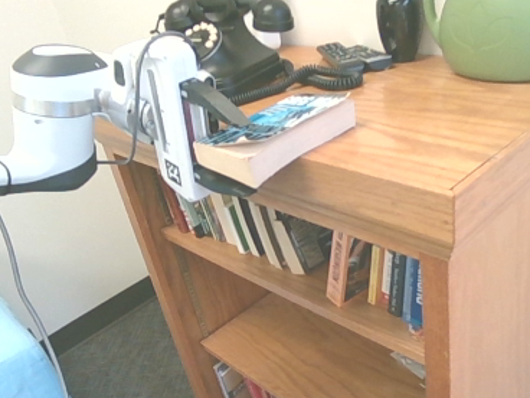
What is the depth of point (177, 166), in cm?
72.1
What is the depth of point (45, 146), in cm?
70.1
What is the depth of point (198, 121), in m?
0.690
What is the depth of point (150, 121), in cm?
70.8
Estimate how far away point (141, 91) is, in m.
0.680
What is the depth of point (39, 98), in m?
0.673
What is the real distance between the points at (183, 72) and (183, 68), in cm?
0.5
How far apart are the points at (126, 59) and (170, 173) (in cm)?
15.2
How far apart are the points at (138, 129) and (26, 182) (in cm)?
14.9
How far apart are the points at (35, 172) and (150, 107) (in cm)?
16.4
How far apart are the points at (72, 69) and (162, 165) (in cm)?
15.3
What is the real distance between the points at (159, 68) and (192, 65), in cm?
3.7
